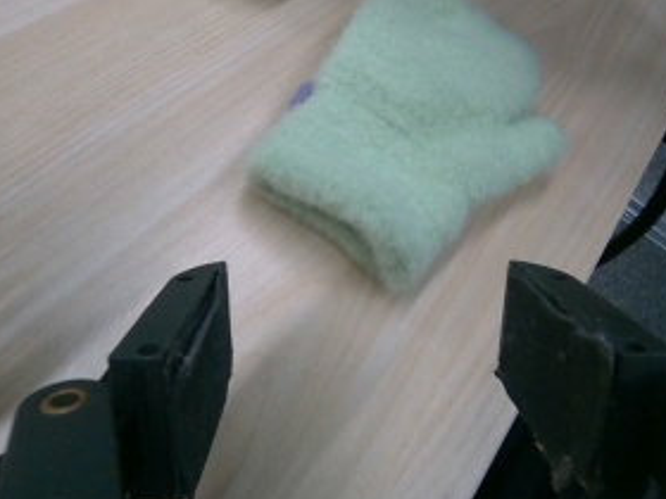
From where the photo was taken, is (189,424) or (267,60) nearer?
(189,424)

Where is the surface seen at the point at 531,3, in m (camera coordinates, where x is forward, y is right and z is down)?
(0.237, 0.090, -0.112)

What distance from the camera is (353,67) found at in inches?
6.42

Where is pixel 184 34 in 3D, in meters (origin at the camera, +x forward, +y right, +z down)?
(0.177, -0.051, -0.074)

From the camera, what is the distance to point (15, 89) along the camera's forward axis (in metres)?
0.15

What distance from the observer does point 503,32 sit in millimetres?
198

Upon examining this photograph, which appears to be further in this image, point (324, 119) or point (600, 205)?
point (600, 205)

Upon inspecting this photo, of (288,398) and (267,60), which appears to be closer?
(288,398)

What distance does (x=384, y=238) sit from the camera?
0.14 meters

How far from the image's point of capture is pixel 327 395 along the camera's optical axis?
13.2cm

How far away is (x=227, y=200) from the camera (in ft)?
0.50

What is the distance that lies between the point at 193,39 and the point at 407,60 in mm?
73

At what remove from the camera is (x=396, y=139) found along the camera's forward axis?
0.520 feet

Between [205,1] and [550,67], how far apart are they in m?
0.14

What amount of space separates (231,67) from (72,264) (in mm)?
86

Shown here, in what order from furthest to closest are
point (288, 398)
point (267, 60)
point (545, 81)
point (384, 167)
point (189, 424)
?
point (545, 81), point (267, 60), point (384, 167), point (288, 398), point (189, 424)

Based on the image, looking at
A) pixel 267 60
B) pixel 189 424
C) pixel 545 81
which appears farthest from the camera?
pixel 545 81

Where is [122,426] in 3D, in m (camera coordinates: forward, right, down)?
(0.068, -0.028, 0.024)

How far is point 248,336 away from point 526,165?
0.11m

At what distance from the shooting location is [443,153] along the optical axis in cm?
15.9

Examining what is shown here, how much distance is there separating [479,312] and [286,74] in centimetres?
10.3

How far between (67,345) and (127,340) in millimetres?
61

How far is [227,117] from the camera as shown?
0.542 feet
